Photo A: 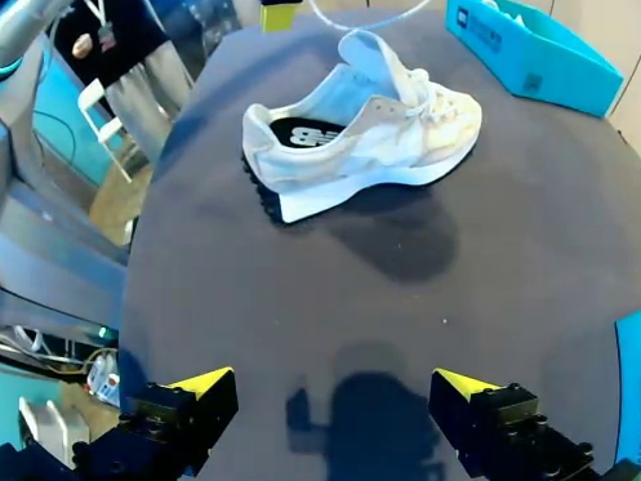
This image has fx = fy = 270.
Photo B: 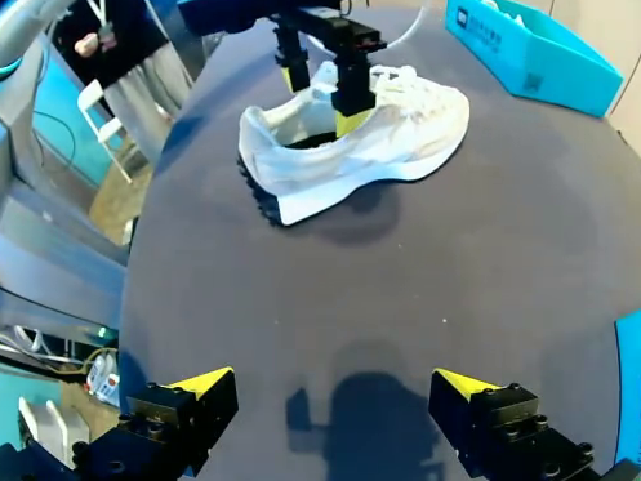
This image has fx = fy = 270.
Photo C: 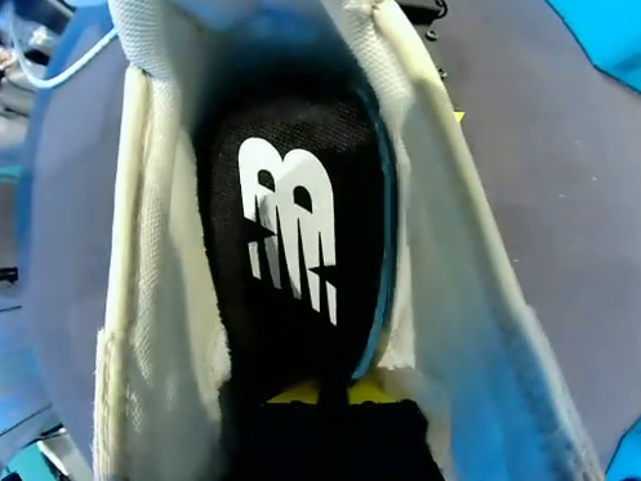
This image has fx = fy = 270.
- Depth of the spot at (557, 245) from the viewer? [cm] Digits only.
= 11.6
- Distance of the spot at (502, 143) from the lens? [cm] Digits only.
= 12.2
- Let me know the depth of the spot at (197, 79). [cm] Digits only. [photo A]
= 54.8
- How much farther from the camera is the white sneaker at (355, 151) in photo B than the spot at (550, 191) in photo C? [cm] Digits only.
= 11.9
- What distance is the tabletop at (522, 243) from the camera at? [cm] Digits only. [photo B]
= 24.0
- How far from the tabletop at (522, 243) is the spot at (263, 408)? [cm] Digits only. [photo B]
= 32.2
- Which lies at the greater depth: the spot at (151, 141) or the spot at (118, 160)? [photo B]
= spot at (118, 160)
